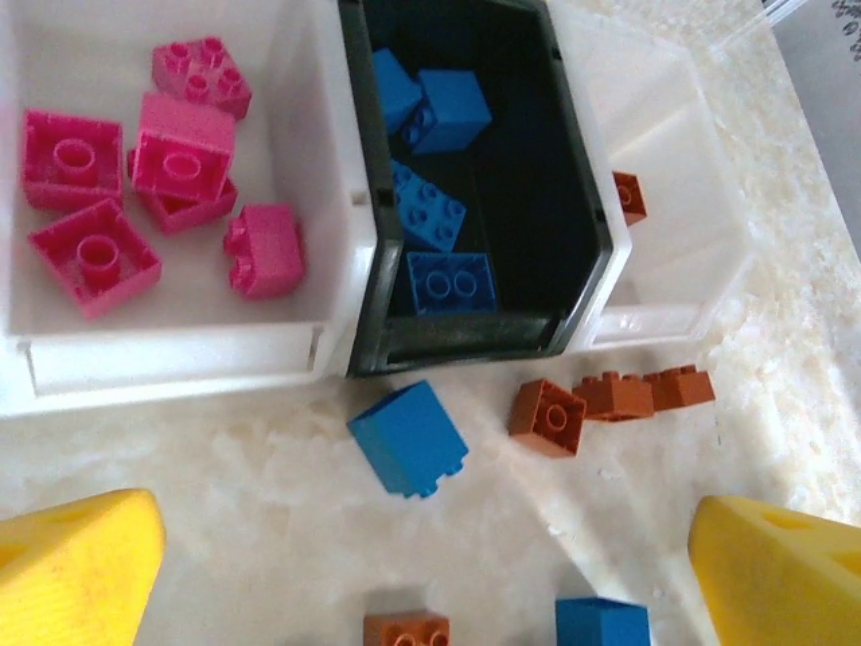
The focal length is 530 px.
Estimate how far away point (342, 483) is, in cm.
23.7
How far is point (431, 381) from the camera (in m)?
0.272
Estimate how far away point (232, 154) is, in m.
0.193
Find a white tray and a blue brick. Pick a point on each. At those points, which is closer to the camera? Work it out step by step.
White tray: pixel (175, 357), depth ~ 18.1 cm
Blue brick: pixel (408, 438), depth ~ 22.4 cm
Compare the depths: 18.1 < 22.4
Answer: white tray
